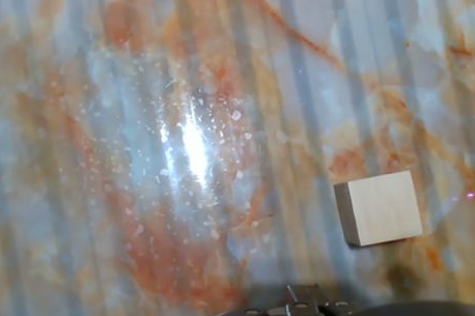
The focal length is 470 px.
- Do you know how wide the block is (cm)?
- ~5.9 cm
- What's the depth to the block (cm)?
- ~35.7 cm
